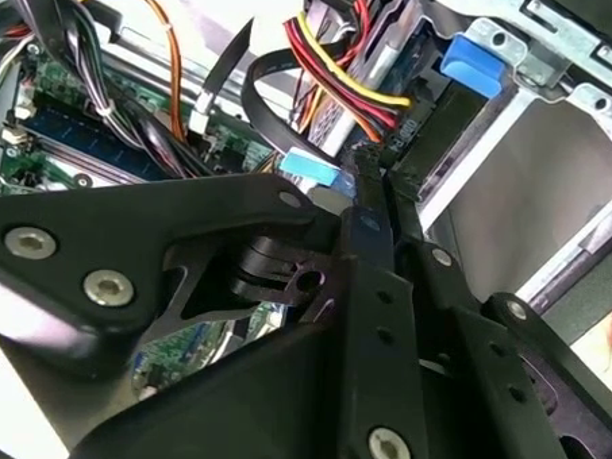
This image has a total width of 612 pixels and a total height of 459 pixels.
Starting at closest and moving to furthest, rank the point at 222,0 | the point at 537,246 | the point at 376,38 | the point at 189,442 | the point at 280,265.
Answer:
the point at 189,442 < the point at 280,265 < the point at 376,38 < the point at 537,246 < the point at 222,0

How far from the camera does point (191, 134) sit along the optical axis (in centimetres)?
26.8

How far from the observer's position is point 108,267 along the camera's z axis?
3.02 inches

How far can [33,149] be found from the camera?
0.319 m

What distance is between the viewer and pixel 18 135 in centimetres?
31.0

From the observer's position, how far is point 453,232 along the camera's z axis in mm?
290

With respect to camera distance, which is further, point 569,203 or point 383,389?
point 569,203

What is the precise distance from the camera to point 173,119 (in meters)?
0.273

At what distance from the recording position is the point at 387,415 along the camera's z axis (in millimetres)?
68

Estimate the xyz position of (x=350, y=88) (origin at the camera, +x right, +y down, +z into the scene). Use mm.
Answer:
(13, -41, 154)

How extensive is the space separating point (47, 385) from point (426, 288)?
71 millimetres

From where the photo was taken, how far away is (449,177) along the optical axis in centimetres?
16.7

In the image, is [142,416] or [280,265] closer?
[142,416]

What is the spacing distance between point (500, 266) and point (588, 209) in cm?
5.1

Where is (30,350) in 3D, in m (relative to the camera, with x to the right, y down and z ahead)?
(-0.036, 0.016, 0.071)

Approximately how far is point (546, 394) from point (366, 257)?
44mm

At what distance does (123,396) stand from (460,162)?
0.404 feet

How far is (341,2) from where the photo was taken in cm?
12.4

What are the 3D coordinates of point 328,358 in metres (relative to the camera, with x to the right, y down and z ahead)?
(0.004, 0.019, 0.081)

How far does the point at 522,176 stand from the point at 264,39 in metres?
0.139

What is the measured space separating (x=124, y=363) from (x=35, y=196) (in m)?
0.029

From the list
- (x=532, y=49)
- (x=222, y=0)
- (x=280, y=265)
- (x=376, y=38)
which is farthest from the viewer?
(x=222, y=0)

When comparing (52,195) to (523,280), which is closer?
(52,195)
